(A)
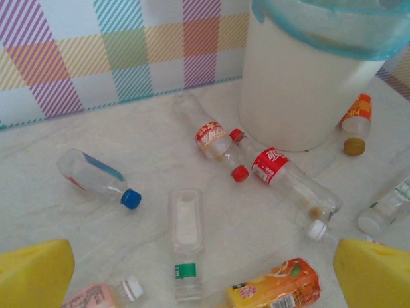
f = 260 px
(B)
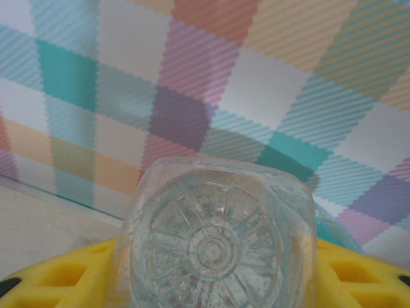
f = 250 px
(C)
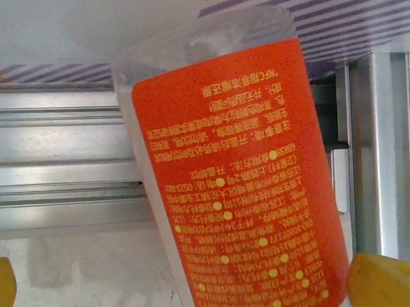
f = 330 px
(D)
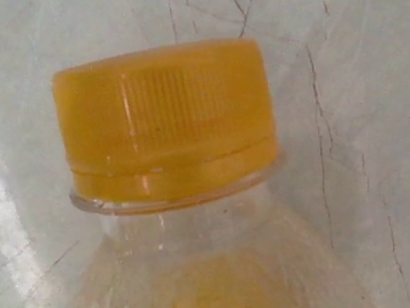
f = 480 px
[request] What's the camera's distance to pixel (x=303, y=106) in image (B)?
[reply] about 32.1cm
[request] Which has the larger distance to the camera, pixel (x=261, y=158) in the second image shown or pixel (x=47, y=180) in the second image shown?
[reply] pixel (x=47, y=180) in the second image shown
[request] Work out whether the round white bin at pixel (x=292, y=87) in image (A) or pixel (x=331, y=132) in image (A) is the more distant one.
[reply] pixel (x=331, y=132) in image (A)
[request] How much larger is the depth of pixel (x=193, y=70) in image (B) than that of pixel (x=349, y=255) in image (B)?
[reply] about 24.8cm
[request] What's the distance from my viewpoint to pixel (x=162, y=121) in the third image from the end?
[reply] about 38.1cm
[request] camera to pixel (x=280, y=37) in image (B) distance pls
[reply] about 27.6cm
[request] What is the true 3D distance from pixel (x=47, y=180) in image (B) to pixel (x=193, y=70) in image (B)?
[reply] about 42.3cm
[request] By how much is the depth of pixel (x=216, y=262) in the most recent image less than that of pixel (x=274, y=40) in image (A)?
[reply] 32.3cm
